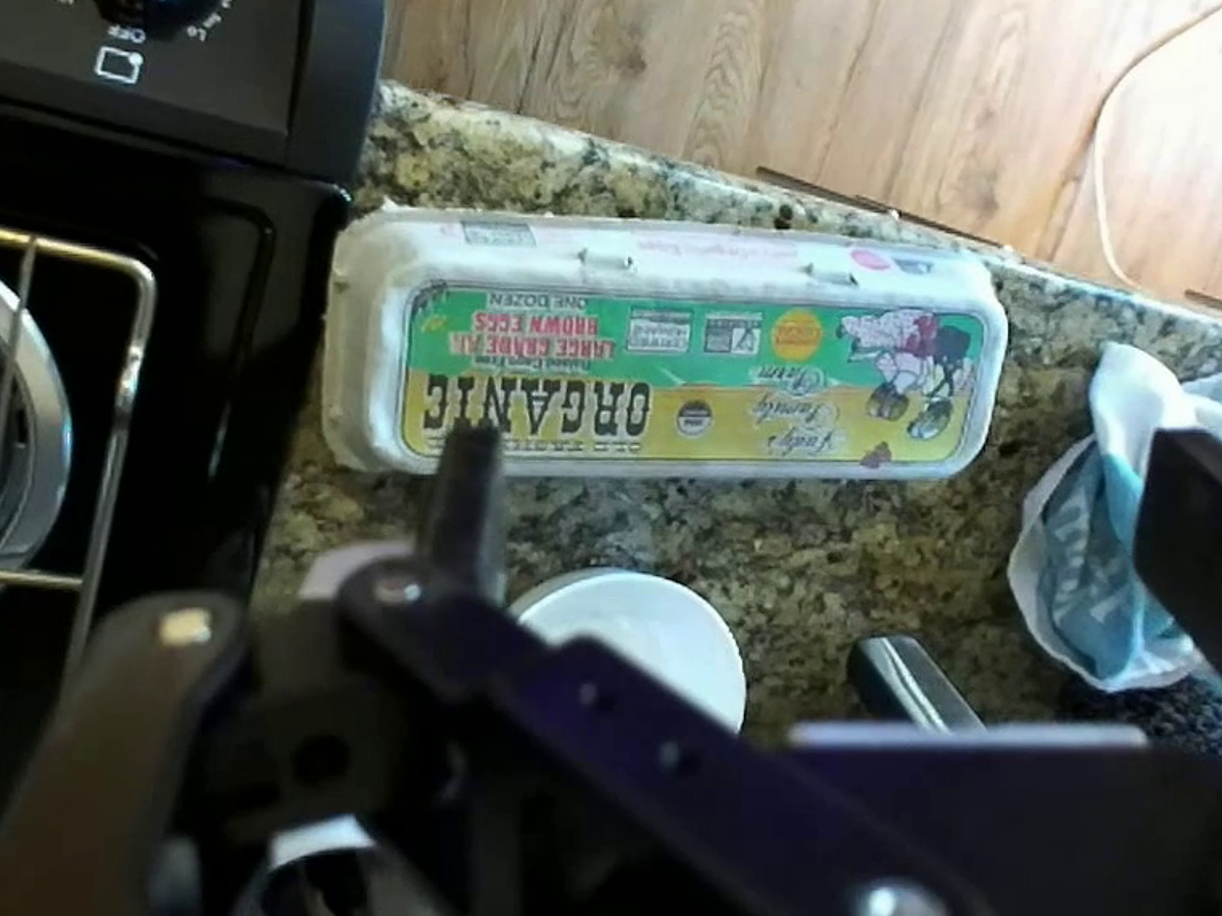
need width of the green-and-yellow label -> Roughly 6.6 centimeters
